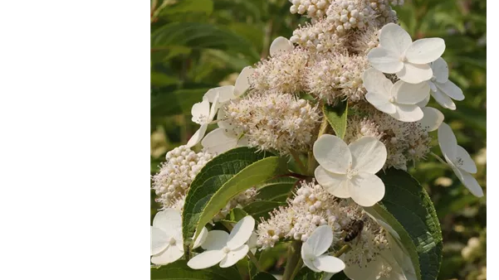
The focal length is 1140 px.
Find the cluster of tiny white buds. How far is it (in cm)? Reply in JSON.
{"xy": [307, 215], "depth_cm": 53.5}
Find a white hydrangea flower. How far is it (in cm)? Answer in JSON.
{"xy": [405, 55], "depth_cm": 53.9}
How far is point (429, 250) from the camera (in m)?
0.534
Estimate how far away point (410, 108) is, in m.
0.537
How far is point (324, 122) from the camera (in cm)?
55.9
